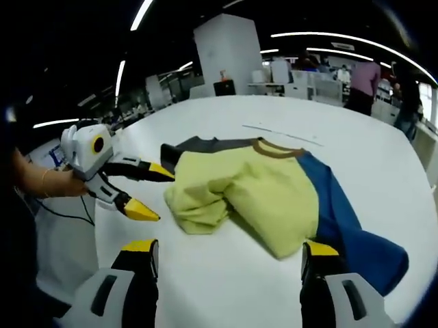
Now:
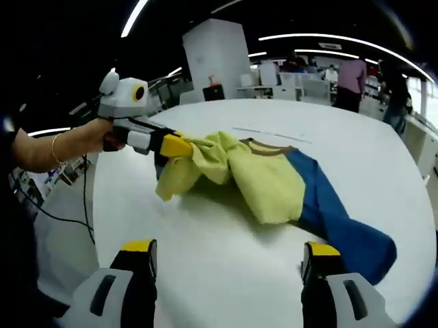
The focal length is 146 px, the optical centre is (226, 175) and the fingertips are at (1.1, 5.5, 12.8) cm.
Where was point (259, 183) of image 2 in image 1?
[268, 189]
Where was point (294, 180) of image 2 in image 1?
[306, 187]
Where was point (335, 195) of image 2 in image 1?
[349, 205]
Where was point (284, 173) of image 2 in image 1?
[295, 179]
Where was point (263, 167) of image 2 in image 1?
[273, 172]
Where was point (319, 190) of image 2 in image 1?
[334, 200]
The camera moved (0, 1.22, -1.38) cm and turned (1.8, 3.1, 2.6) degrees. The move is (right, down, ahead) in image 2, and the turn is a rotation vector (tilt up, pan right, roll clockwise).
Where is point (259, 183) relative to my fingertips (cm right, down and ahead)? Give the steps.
In image 1: (268, 189)
Lens distortion: small
With the camera's turn undone = (268, 189) rotated by (-1.8, -3.1, -2.6) degrees = (260, 192)
Shift in y = 192 - 183 = 9 px, too small to triangulate
Depth by eye ≈ 19.2 cm
Right of the camera = (x - centre x) × depth / focal length = (259 - 226) × 19.2 / 146 = 4.3 cm
Down from the camera = (y - centre y) × depth / focal length = (183 - 175) × 19.2 / 146 = 1.1 cm
From the fingertips = (right, down, depth) - fingertips = (4.3, 1.1, 19.2) - (1.1, 5.5, 12.8) = (3.2, -4.4, 6.4) cm
Between the fingers? no
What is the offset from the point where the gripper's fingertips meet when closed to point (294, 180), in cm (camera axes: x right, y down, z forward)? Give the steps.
In image 1: (306, 187)
Lens distortion: too large to triangulate
Depth by eye ≈ 23.1 cm
Right of the camera ≈ 11.6 cm
Down from the camera ≈ 0.9 cm
From the fingertips = (right, down, depth) - fingertips = (11.6, 0.9, 23.1) - (1.1, 5.5, 12.8) = (10.5, -4.6, 10.3) cm
Between the fingers? no
